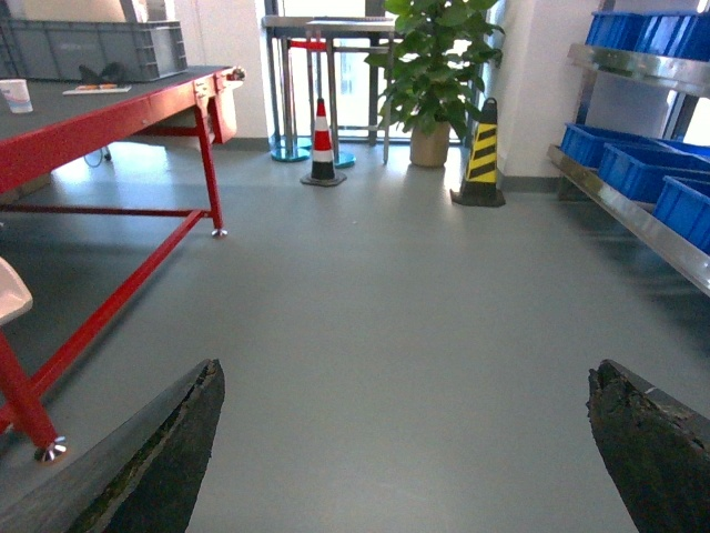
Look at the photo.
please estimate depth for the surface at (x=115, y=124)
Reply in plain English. I'd estimate 1.4 meters.
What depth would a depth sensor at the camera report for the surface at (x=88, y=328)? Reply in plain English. Close to 1.4 meters.
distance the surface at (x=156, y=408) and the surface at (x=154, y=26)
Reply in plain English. That's roughly 2.2 meters.
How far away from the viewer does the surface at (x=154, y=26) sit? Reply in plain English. Its depth is about 1.8 meters.
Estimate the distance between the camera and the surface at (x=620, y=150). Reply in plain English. Approximately 2.0 meters.
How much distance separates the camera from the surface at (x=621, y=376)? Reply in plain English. Depth: 0.1 meters.
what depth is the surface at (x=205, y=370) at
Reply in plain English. It's about 0.1 meters away.
